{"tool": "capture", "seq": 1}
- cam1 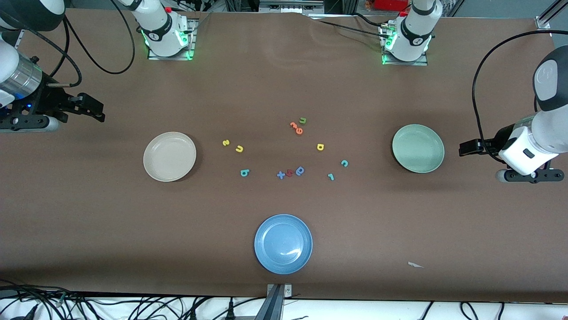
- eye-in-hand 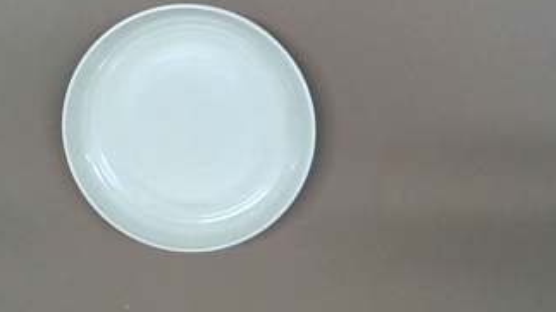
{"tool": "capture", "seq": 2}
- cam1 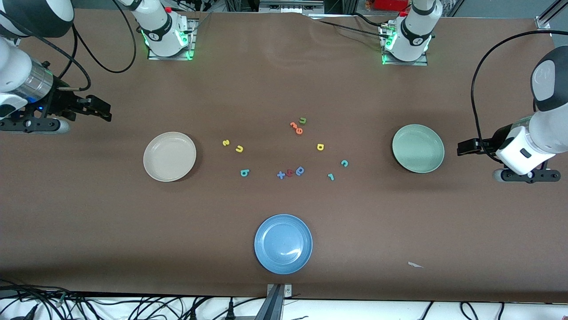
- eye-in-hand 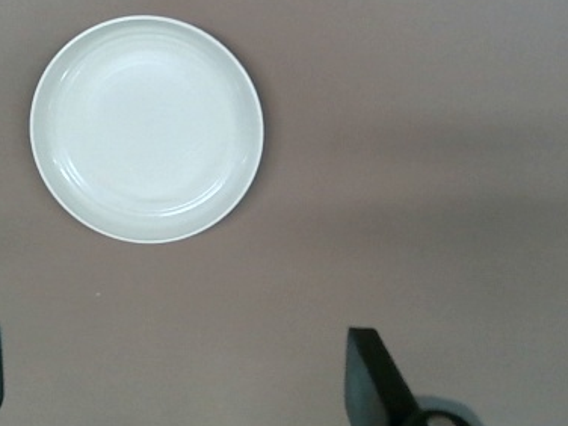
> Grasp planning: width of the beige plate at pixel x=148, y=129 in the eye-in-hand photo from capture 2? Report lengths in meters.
0.199
